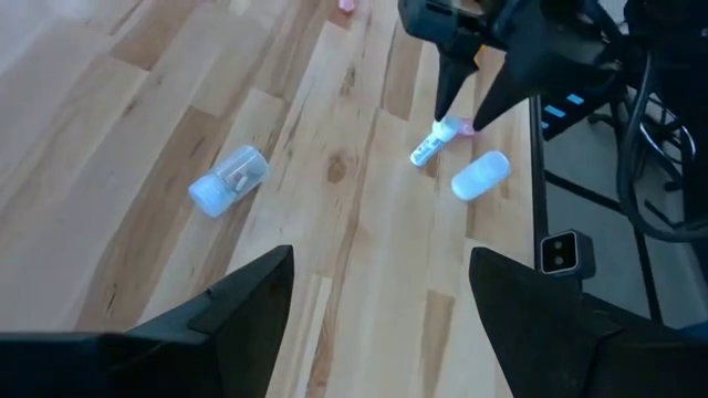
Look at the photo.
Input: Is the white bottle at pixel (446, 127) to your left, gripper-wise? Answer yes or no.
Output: No.
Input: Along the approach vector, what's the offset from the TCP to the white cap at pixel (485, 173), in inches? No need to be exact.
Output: 10 in.
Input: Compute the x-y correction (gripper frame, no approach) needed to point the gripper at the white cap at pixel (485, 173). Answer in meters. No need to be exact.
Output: 0.12 m to the right / 0.04 m down.
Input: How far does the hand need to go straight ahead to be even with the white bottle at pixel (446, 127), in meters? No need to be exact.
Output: 0.26 m.
